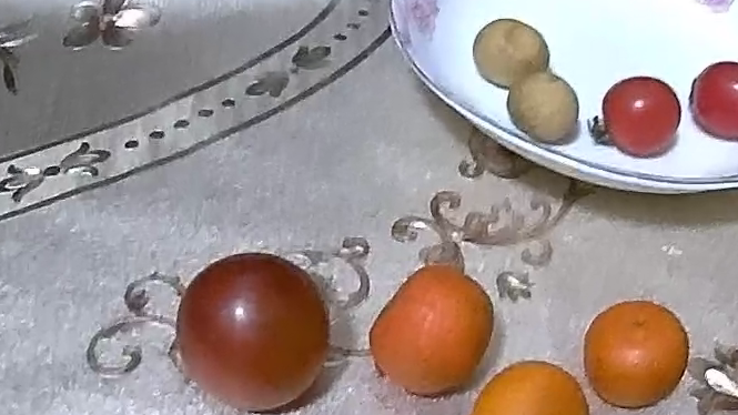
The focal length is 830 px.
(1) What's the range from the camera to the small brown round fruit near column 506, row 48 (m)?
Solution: about 0.292 meters
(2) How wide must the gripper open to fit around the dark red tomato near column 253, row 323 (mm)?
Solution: about 39 millimeters
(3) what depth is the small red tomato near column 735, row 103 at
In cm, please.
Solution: about 27.8 centimeters
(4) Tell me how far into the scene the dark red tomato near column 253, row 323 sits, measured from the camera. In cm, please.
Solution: about 20.3 centimeters
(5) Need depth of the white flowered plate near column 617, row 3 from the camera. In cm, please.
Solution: about 34.5 centimeters
